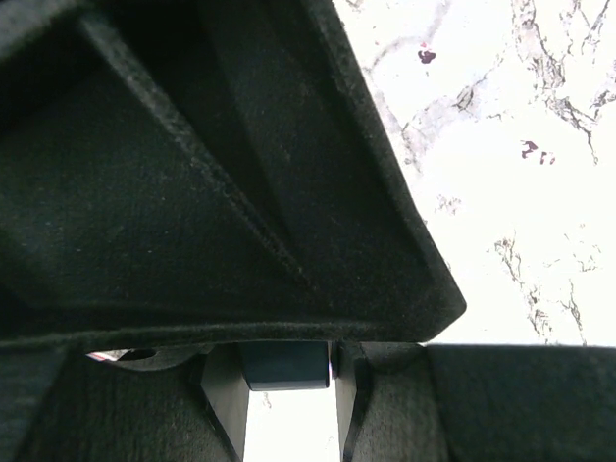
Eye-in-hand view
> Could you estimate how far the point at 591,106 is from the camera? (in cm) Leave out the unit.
20.6
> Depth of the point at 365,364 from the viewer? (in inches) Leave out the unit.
2.5
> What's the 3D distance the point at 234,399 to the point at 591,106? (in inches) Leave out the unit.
9.2
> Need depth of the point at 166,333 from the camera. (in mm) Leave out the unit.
59
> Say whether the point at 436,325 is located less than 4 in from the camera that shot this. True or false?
True.
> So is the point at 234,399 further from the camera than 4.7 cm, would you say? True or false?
True.
